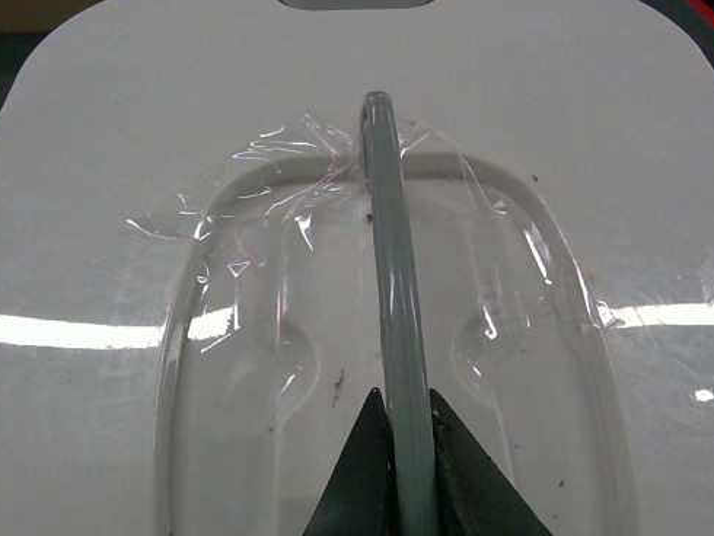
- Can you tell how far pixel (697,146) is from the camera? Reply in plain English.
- 169 mm, roughly.
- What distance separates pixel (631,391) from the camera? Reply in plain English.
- I'd say 125 mm.
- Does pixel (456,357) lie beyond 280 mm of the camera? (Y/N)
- N
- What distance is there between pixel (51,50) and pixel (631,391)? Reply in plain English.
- Roughly 200 mm in a straight line.
